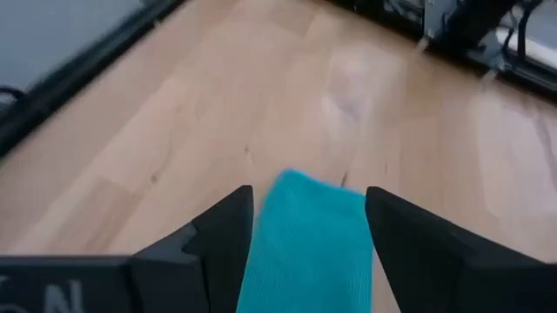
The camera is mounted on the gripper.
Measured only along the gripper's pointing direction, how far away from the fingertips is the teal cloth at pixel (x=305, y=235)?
7.6 cm.
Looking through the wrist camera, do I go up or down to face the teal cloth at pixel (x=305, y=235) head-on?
Down.
